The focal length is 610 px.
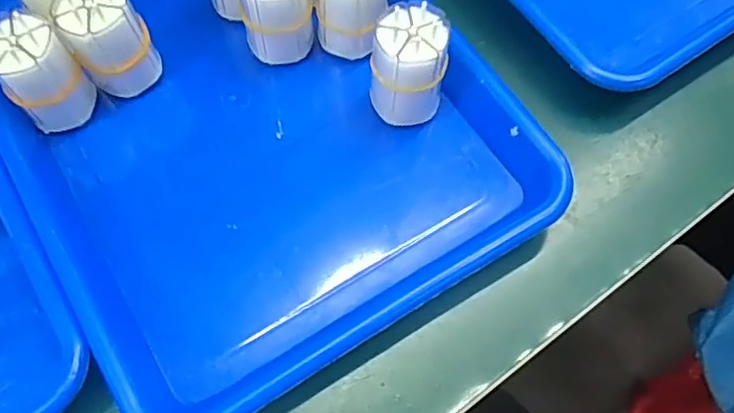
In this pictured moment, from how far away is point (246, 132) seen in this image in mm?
389

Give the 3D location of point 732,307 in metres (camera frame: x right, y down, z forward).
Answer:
(0.367, 0.102, 0.607)

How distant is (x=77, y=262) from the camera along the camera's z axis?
0.976ft

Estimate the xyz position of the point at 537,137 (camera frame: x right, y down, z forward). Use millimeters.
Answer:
(89, -36, 322)

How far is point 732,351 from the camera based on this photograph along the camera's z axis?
63.0 centimetres

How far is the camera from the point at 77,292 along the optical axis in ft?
0.946

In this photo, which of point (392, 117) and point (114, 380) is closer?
point (114, 380)

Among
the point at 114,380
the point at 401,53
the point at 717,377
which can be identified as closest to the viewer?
the point at 114,380

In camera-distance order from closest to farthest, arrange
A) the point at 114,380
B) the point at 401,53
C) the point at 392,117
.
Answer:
the point at 114,380
the point at 401,53
the point at 392,117

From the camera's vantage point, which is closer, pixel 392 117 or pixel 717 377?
pixel 392 117

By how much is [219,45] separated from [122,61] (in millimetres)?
83

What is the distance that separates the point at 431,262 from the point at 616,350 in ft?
2.567

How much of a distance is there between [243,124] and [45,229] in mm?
135

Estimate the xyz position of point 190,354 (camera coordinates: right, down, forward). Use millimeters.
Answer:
(-87, 73, 296)

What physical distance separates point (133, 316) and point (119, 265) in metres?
0.031

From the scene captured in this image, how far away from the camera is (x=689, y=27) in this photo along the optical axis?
0.378m

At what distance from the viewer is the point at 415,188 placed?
0.354 meters

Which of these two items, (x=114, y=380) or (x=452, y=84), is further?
(x=452, y=84)

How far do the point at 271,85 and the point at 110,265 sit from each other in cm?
15.1

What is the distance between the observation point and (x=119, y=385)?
269mm

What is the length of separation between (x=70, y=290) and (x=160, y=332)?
4.7 centimetres

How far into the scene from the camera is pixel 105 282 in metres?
0.302

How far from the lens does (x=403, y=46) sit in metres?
0.304
